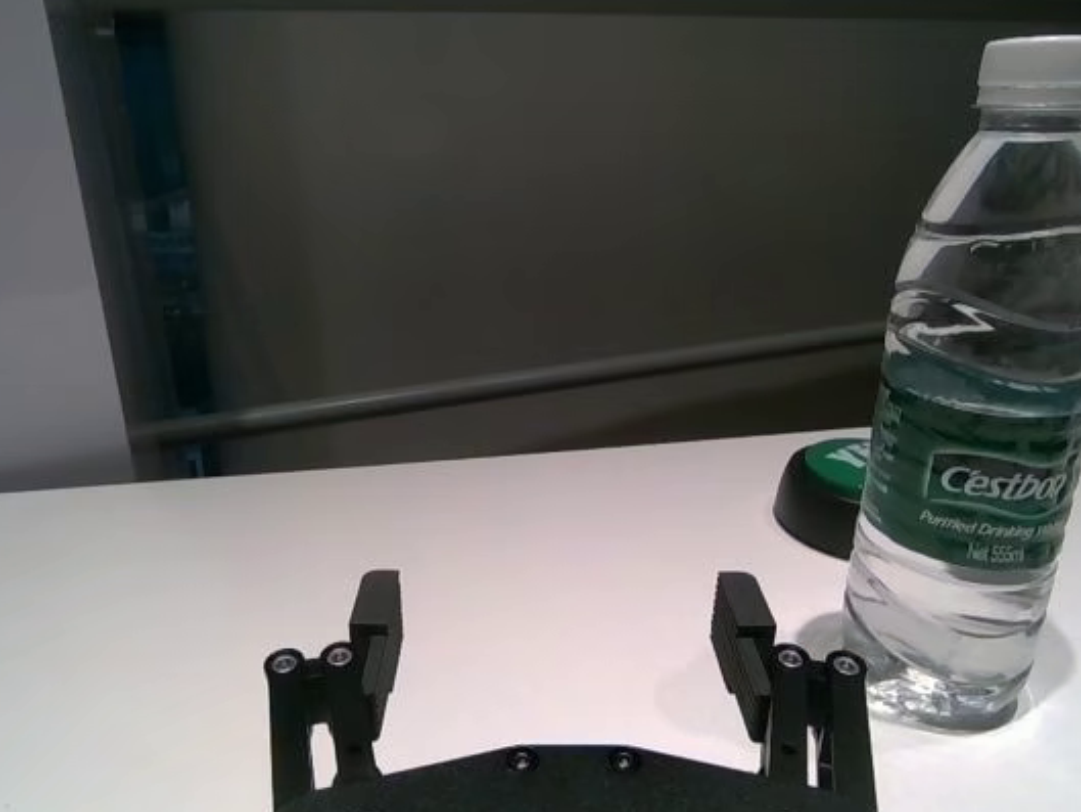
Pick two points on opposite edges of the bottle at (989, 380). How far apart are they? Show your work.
Real size ≈ 22.7 cm
Edge pixels: (921, 724), (1058, 38)
Apparent size = √((1058 - 921)² + (724 - 38)²) = 700 px
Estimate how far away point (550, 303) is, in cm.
96.7
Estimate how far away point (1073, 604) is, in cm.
35.1
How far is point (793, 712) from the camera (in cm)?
13.0
